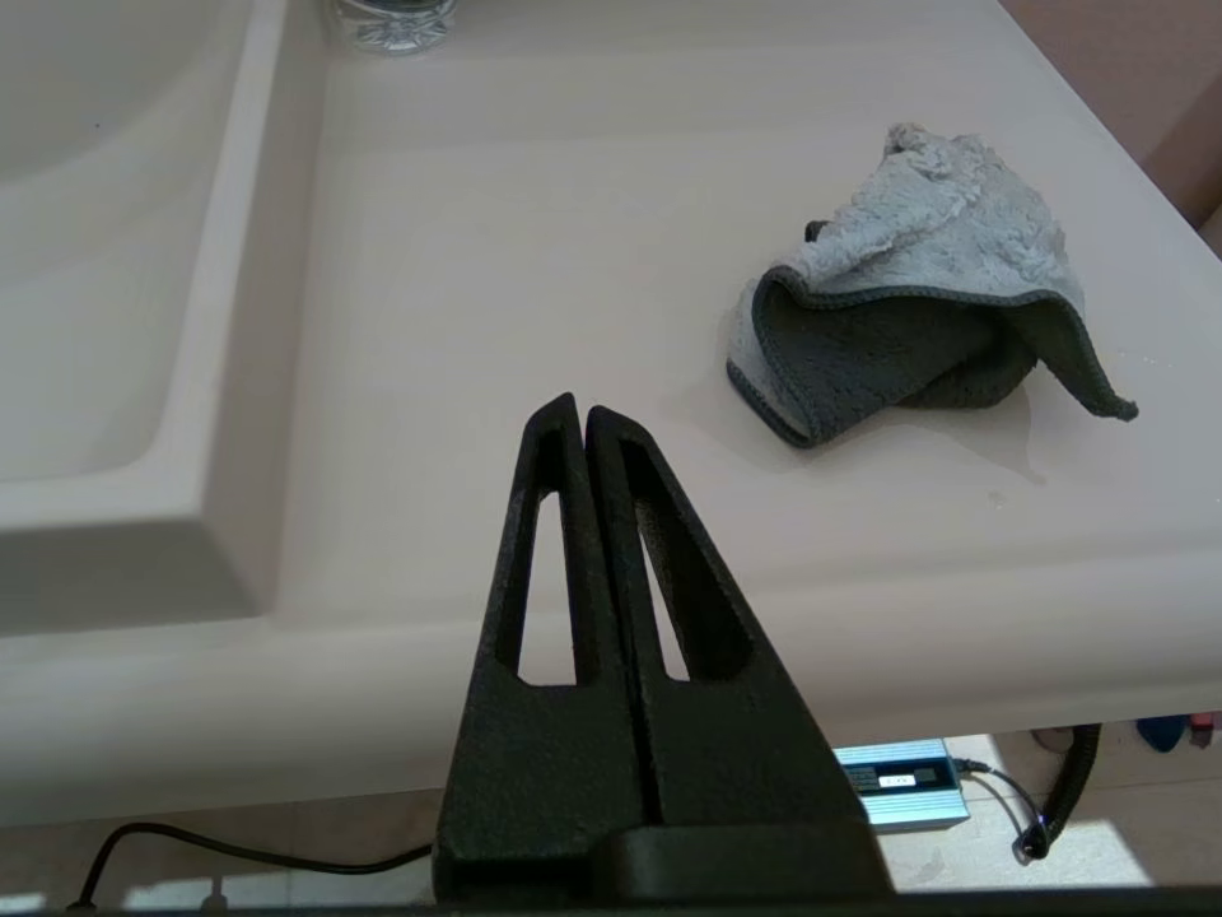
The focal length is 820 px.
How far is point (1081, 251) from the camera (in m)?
0.33
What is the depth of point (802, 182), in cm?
34.6
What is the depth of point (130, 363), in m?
0.32
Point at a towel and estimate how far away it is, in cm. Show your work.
Position in the image: (914, 310)
Edges: (909, 124), (933, 406)
Size in the image = sqrt((933 - 909)^2 + (406 - 124)^2) = 283 px
Physical size ≈ 9.3 cm
Depth = focal length * physical size / size in the image = 820 * 9.3 / 283 = 26.9 cm
